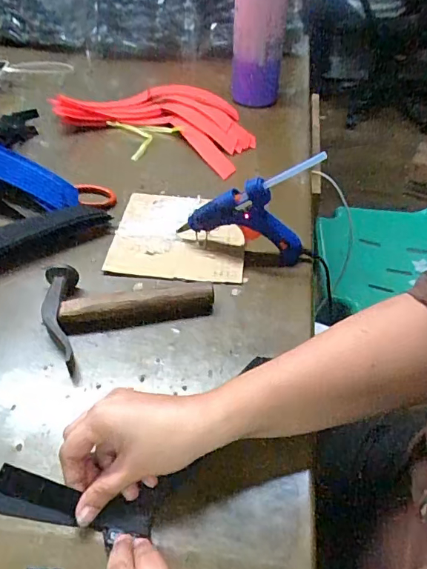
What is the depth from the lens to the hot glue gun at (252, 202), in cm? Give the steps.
Edges: (177, 233), (326, 154)
Actual size parallel to the image plane ≈ 18.7 cm
Apparent size = √((326 - 177)² + (233 - 154)²) = 169 px
Focal length ≈ 450 px
Distance = focal length × actual size / apparent size = 450 × 18.7 / 169 = 49.8 cm
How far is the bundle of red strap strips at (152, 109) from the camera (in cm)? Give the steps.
Edges: (49, 101), (234, 168)
Actual size parallel to the image plane ≈ 34.1 cm
Apparent size = √((234 - 49)² + (168 - 101)²) = 197 px
Distance = focal length × actual size / apparent size = 450 × 34.1 / 197 = 77.9 cm
